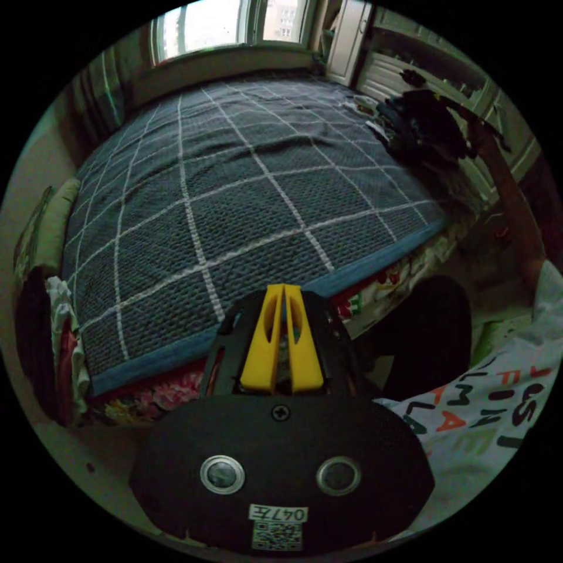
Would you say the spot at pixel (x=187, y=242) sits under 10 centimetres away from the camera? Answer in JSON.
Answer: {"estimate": false}
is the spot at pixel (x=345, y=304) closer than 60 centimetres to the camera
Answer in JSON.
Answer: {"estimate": true}
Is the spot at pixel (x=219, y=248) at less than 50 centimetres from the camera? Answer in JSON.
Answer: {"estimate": true}
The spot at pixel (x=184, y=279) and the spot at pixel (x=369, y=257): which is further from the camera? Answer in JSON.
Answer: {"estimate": "spot at pixel (x=369, y=257)"}
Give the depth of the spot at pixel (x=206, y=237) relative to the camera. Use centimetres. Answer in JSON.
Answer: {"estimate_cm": 27.4}
